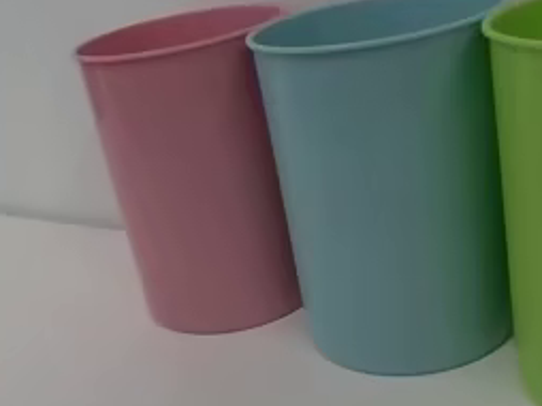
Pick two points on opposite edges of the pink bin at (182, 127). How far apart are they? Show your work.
Real size ~ 26.2 cm
Edge pixels: (176, 15), (201, 332)
Size in the image = sqrt((201 - 176)**2 + (332 - 15)**2) = 318 px
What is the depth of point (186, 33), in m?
0.697
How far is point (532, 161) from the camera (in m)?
0.435
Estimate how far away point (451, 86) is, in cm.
47.6
